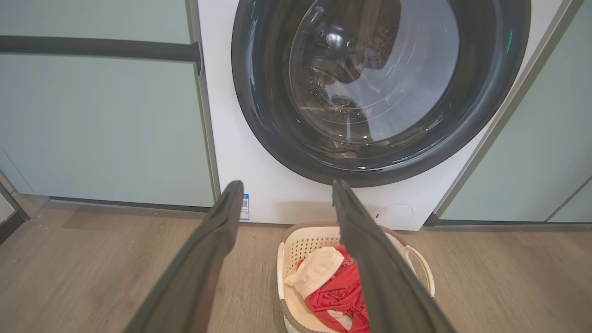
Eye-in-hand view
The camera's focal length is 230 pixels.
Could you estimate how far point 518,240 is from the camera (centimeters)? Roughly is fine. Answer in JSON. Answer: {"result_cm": 75}
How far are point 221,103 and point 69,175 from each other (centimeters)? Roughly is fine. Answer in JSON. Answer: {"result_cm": 49}
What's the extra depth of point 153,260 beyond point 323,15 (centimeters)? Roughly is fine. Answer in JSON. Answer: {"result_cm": 24}
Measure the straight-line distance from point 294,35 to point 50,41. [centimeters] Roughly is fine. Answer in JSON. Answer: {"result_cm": 43}
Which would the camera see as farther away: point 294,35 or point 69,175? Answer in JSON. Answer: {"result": "point 69,175"}
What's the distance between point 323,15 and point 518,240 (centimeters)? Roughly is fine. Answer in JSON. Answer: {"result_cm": 97}
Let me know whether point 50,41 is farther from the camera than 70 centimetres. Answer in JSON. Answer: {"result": false}
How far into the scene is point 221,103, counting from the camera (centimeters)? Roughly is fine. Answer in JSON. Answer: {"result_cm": 45}
